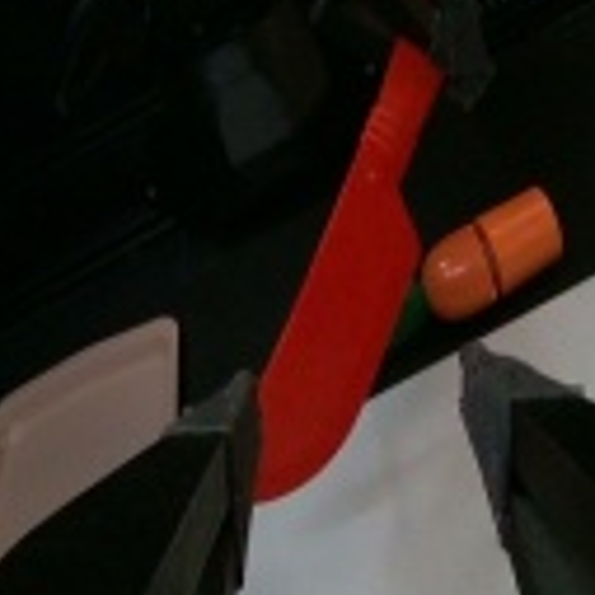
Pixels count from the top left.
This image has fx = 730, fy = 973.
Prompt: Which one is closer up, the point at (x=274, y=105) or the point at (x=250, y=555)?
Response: the point at (x=250, y=555)

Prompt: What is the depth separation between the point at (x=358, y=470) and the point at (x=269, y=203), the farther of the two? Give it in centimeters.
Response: 14.6 cm

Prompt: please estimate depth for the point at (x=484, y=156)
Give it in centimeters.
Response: 44.7 cm

